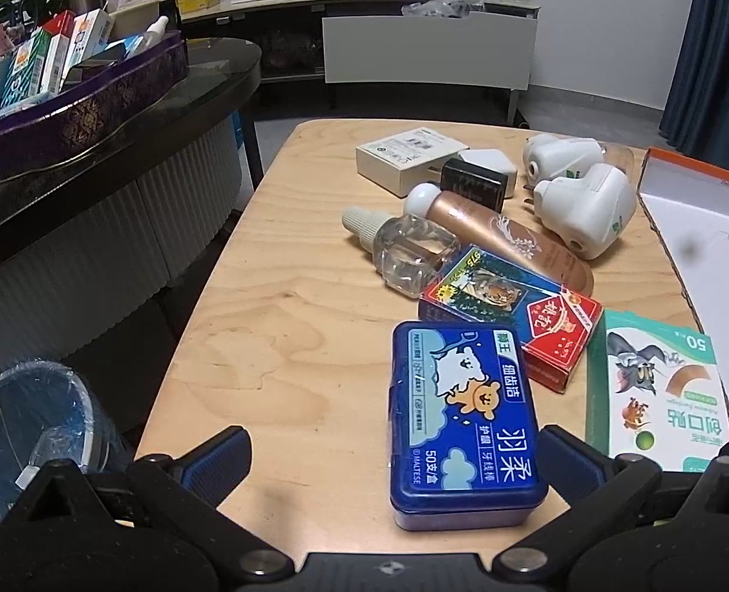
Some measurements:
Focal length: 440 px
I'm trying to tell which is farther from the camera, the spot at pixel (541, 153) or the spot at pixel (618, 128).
The spot at pixel (618, 128)
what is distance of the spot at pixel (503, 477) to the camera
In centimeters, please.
13.7cm
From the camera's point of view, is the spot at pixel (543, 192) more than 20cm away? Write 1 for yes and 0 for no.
1
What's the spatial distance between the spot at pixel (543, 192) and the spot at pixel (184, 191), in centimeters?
38.8cm
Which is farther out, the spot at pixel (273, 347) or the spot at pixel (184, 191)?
The spot at pixel (184, 191)
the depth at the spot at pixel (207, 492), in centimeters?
10.7cm
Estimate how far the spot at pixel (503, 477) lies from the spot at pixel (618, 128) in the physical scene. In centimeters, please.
178.7cm
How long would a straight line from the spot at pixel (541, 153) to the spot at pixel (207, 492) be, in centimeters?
31.7cm
